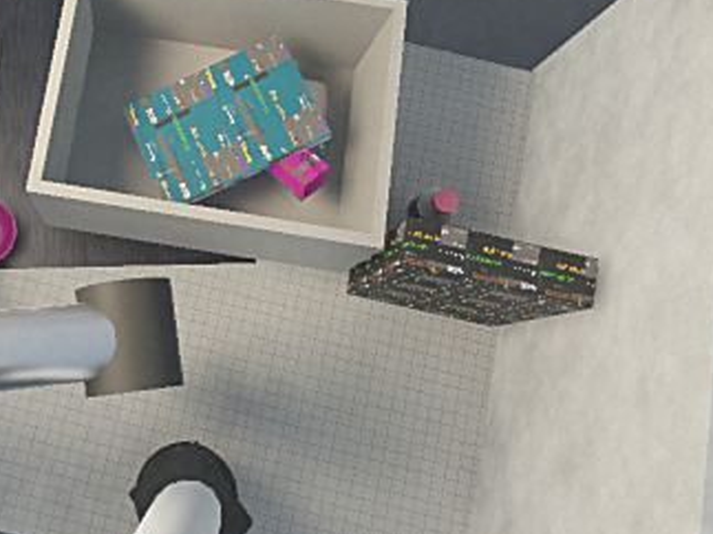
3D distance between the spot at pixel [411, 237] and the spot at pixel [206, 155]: 299 mm.
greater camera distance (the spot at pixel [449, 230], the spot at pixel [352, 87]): The spot at pixel [352, 87].
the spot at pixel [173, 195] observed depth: 1145 mm.
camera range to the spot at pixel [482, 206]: 1335 mm.
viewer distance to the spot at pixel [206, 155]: 1153 mm.
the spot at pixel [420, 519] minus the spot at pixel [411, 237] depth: 254 mm.
